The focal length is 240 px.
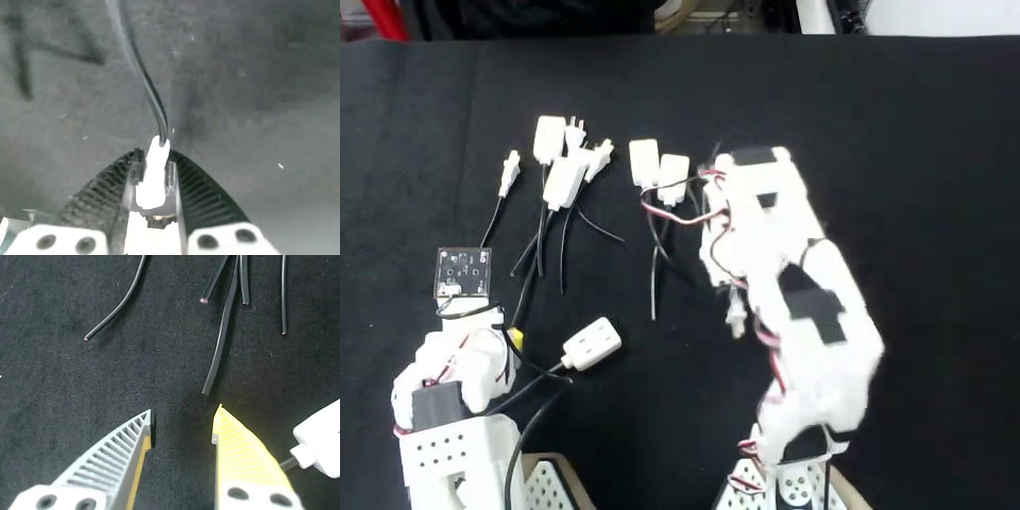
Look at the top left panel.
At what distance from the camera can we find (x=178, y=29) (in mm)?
97

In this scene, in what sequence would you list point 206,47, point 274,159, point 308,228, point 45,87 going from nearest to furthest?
point 206,47
point 45,87
point 274,159
point 308,228

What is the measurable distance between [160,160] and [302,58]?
0.265 ft

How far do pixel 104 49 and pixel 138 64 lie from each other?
0.02 meters

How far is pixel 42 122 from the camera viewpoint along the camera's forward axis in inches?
5.87

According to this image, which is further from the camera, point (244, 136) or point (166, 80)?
point (244, 136)

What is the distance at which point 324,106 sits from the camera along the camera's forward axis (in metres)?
0.12

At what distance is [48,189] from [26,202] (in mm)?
52

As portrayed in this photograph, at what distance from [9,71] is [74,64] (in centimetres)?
3.6

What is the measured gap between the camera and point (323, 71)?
0.353ft

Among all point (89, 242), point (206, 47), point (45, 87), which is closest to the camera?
point (89, 242)

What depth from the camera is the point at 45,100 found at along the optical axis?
13.4 cm

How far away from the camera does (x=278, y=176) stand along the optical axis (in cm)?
17.3

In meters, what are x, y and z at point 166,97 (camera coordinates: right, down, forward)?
(0.000, -0.014, 0.125)

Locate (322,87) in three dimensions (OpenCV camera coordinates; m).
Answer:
(0.073, -0.017, 0.114)

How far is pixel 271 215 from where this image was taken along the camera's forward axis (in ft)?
0.72

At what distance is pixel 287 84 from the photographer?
11.4cm

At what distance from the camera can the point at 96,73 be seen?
0.386 ft

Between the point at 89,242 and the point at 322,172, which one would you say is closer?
the point at 89,242

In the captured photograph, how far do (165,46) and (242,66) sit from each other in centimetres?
3.5

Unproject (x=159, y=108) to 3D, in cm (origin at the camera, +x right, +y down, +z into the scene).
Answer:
(-0.4, -0.8, 12.7)

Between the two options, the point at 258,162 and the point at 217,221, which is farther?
the point at 258,162
